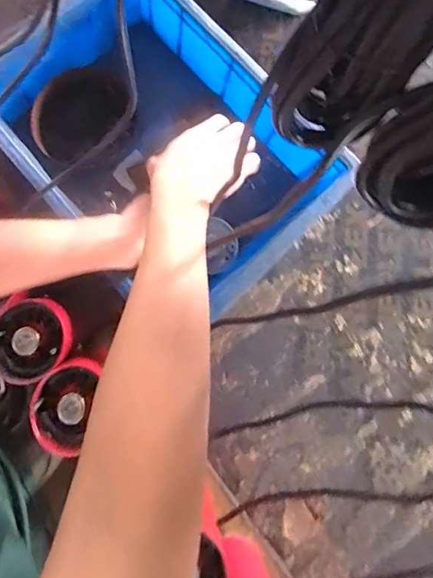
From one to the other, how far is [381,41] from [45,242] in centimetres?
30.3

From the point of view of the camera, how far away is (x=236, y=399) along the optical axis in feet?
2.10

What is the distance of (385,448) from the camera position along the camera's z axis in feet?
2.23

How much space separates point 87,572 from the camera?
0.24m

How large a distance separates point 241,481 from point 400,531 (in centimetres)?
19.3

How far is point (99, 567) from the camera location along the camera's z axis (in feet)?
0.80

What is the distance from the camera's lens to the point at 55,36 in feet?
1.56

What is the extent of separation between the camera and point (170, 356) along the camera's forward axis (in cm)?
28.3

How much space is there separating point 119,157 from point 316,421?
0.43 meters

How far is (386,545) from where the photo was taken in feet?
2.17

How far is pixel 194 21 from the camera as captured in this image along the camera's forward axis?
0.48 metres

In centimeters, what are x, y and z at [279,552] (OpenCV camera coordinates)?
(6.6, 29.0, 66.1)

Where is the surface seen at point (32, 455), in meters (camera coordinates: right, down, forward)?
(-0.200, 0.159, 0.513)

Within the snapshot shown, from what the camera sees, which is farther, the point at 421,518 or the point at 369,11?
the point at 421,518

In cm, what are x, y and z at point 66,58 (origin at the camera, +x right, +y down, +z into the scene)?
(-21.0, -32.1, 51.8)

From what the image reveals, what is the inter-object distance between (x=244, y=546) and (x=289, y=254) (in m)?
0.35

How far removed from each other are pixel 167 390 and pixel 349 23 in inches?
8.48

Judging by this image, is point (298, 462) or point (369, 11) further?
point (298, 462)

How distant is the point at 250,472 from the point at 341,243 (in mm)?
313

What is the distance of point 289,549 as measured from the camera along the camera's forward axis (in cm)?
66.1
